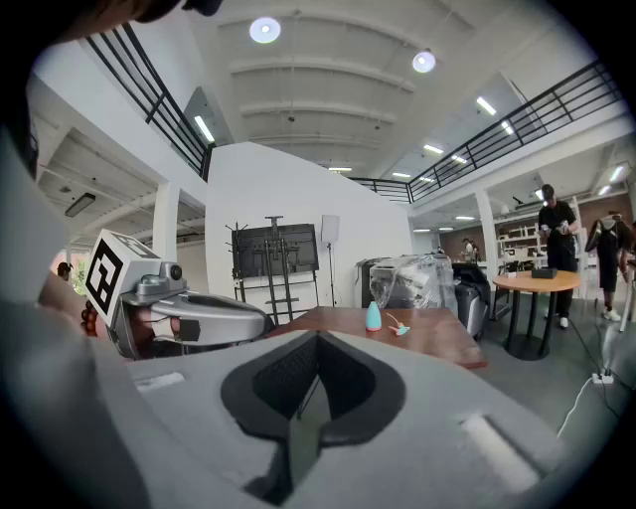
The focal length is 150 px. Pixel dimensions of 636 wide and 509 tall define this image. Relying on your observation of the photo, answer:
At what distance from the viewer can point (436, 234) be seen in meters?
5.63

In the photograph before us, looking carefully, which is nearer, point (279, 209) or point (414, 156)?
point (279, 209)

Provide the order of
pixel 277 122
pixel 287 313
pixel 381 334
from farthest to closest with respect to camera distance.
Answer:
pixel 277 122 → pixel 287 313 → pixel 381 334

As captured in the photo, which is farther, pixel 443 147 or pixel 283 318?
pixel 443 147

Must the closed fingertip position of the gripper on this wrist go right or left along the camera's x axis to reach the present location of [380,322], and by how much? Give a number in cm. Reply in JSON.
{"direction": "right", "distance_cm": 31.2}

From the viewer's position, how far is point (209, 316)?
8.6 cm

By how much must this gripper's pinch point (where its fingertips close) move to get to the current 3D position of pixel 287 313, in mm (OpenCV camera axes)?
(-433, 759, 1874)

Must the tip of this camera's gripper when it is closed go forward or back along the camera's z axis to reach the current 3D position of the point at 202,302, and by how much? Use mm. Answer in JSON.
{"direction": "forward", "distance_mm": 40}

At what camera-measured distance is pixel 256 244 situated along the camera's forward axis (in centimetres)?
190.2

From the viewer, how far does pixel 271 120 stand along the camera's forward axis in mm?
3420

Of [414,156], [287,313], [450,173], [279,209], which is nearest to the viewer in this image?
[287,313]

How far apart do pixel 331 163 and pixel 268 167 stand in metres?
3.73

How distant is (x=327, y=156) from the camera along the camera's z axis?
16.184 ft

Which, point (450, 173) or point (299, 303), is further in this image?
point (450, 173)

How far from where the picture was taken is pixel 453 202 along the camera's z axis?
9.953 feet

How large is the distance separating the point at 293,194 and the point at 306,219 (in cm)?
47.7

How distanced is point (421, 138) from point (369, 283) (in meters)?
4.39

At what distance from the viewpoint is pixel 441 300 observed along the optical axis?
967mm

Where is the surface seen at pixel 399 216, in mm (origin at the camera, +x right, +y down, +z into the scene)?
(1576, -763, 2690)

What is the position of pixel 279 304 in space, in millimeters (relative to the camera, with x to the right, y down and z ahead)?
(-549, 686, 1985)

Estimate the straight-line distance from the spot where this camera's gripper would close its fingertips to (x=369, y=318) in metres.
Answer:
0.69

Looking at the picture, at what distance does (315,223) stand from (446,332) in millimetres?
2111

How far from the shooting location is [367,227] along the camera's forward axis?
2.49 metres

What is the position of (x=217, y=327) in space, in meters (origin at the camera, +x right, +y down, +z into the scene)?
(-0.070, 0.050, 0.085)

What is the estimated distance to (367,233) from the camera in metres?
2.48

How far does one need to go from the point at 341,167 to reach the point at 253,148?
374.4 centimetres

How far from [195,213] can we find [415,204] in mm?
6031
